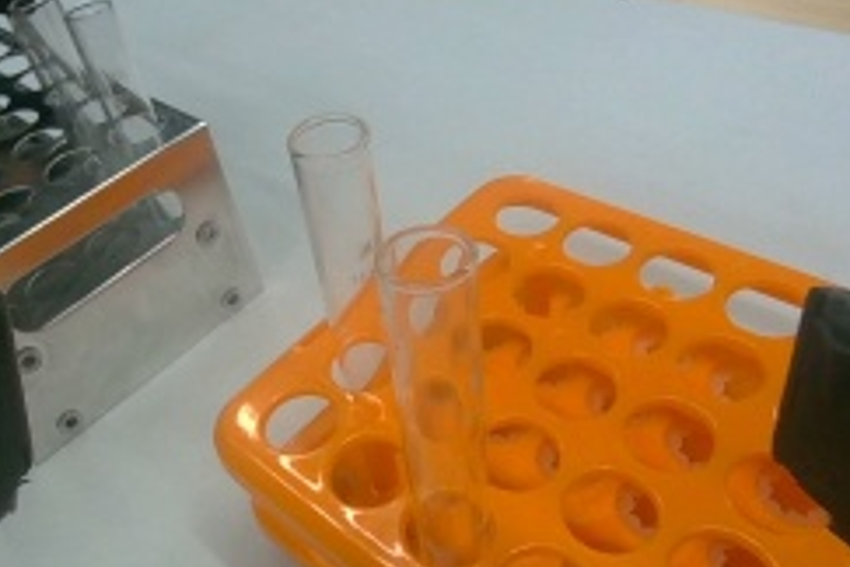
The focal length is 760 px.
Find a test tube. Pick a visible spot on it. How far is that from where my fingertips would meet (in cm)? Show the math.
Where the fingertips would meet: pixel (405, 380), depth ≈ 11.2 cm
Test tube: pixel (425, 257), depth ≈ 11.7 cm
Ahead = object depth - fingertip depth = 11.7 - 11.2 = 0.5 cm
Right of the fingertips ≈ 0.3 cm
Down from the fingertips ≈ -1.9 cm
Distance = √(ahead² + right² + down²) = √(0.5² + 0.3² + (-1.9)²) = 2.0 cm
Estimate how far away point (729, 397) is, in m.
0.166
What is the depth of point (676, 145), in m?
0.301
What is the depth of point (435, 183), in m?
0.313
